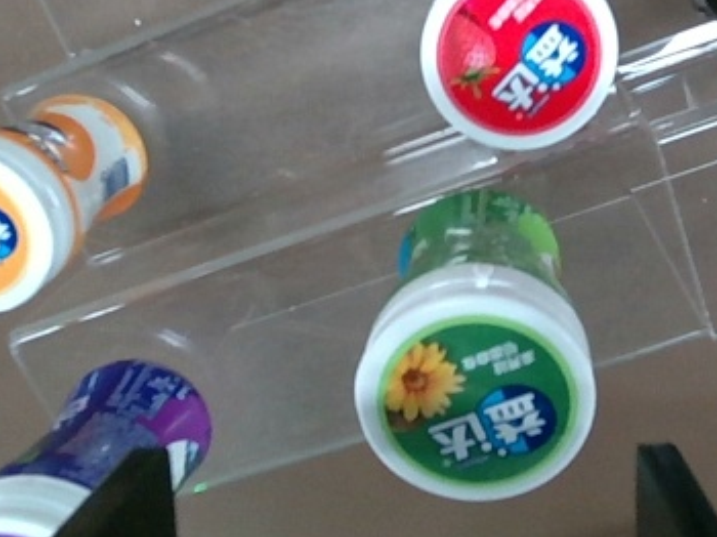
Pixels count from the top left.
alignment offset from the gripper axis to the green gum near (478, 380) = Right: 0.013 m; up: 0.006 m.
forward end effector travel left to the green gum near (478, 380) = 0.024 m.
